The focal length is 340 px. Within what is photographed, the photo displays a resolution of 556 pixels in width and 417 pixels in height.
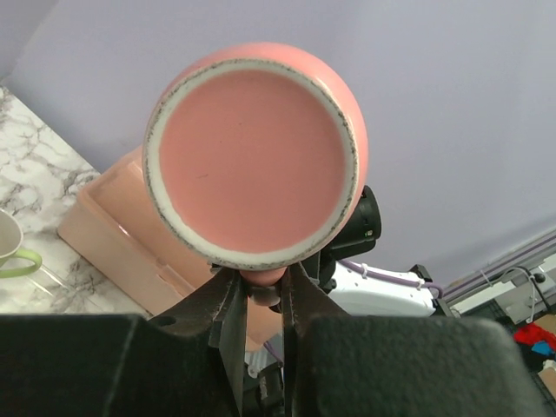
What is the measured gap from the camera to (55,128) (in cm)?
73.2

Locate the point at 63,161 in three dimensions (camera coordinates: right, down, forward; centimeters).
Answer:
(-44.6, -10.6, 69.3)

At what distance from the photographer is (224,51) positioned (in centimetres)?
9.2

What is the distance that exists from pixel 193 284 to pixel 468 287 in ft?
2.165

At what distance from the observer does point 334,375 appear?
0.031 m

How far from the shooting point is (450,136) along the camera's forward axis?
0.688 m

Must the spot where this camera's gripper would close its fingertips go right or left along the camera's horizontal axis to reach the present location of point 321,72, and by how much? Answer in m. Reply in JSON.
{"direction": "right", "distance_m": 0.018}

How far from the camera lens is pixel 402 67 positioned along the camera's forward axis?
0.637 m

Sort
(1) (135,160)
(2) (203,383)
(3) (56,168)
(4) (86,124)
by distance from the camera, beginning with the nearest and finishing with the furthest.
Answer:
(2) (203,383)
(1) (135,160)
(3) (56,168)
(4) (86,124)

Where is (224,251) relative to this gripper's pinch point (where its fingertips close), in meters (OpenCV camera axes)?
(-0.010, -0.007, -0.047)

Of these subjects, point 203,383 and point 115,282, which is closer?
point 203,383

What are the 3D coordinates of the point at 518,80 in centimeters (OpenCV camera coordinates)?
(44.4, -24.8, 63.0)

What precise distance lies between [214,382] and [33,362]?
0.040 meters

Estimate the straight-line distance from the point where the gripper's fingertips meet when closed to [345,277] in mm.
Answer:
280

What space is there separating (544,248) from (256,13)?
31.23 inches

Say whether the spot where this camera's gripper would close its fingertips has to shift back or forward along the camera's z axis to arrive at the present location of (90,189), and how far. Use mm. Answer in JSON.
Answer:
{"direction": "forward", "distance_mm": 386}

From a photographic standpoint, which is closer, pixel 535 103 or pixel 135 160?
pixel 135 160

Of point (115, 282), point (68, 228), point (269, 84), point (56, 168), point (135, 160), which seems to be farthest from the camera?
point (56, 168)

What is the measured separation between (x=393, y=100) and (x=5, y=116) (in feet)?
2.461

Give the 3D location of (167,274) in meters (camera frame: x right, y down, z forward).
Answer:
(-0.192, 0.105, 0.572)

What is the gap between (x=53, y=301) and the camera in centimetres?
51.5

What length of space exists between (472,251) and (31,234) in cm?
90.5

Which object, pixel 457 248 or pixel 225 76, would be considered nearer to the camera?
pixel 225 76

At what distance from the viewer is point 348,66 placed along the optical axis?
646mm

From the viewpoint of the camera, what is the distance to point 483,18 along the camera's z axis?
23.18 inches

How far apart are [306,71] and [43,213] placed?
655 mm

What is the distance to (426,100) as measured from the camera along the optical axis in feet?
2.166
